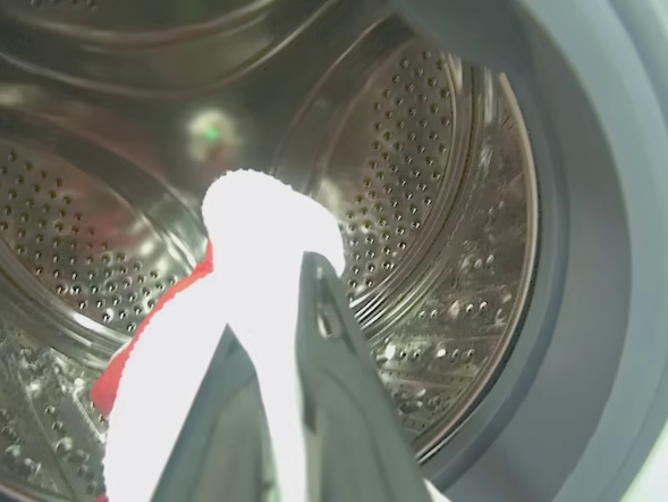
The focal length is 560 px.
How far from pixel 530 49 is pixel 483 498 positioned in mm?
181

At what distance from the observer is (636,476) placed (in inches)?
8.22

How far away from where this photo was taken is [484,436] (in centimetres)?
25.7

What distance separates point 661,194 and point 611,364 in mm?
65

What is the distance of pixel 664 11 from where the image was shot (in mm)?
134

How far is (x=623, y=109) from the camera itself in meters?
0.153

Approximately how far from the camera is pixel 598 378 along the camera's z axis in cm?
20.4

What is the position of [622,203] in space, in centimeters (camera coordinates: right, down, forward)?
(8.7, -1.4, 17.3)

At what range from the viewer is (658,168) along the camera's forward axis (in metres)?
0.159

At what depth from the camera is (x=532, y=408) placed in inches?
9.30

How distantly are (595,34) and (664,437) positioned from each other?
0.466 feet

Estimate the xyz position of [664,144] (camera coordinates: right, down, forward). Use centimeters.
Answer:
(9.0, -2.9, 15.5)

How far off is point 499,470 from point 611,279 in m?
0.100

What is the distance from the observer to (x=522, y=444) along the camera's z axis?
23.7 centimetres

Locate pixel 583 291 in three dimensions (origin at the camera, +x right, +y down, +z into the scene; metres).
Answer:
(0.090, 0.015, 0.208)

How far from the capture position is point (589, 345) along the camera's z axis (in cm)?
20.7
